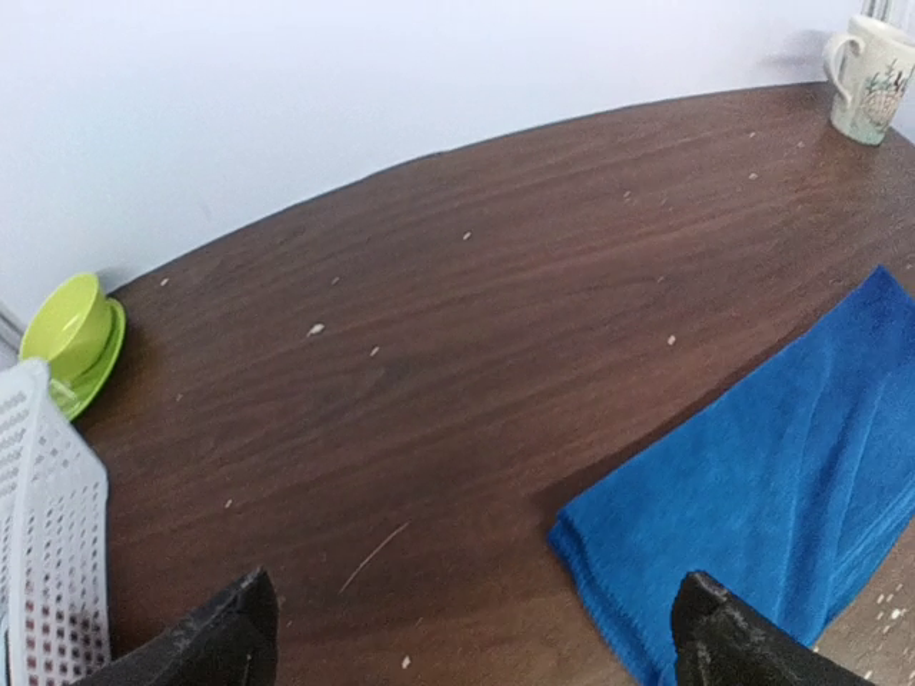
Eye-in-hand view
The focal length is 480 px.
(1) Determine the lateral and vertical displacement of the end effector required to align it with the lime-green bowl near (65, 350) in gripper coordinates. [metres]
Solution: To center the lime-green bowl near (65, 350) on the tool axis, the gripper moves 0.351 metres to the left and 0.037 metres down.
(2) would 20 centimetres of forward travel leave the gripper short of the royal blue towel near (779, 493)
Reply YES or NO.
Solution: NO
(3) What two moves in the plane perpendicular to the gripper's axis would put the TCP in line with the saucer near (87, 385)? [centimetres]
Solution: To center the saucer near (87, 385) on the tool axis, the gripper moves 35.2 centimetres to the left and 7.8 centimetres down.
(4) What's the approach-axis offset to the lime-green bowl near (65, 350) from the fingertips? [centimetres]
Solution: 22.1 centimetres along the approach axis.
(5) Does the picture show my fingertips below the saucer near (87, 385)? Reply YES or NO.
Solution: YES.
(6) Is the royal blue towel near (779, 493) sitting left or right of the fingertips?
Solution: Right, that's it.
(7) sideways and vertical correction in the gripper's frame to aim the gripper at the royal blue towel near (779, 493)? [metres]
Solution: Go 0.169 metres to the right and 0.073 metres down.
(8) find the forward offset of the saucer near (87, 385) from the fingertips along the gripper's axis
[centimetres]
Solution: 23.7 centimetres ahead.
